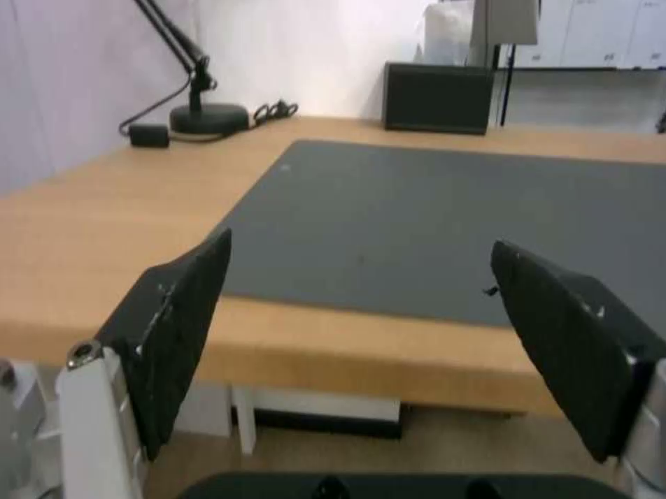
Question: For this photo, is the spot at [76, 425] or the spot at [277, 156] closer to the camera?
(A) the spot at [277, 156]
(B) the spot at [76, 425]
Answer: (B)

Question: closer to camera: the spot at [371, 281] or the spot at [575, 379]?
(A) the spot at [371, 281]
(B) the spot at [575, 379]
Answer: (B)

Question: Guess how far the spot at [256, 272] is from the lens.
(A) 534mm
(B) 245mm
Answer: (B)

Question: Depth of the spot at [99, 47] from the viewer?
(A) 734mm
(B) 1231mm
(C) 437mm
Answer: (A)

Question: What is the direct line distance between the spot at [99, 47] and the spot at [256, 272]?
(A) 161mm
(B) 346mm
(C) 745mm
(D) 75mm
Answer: (C)

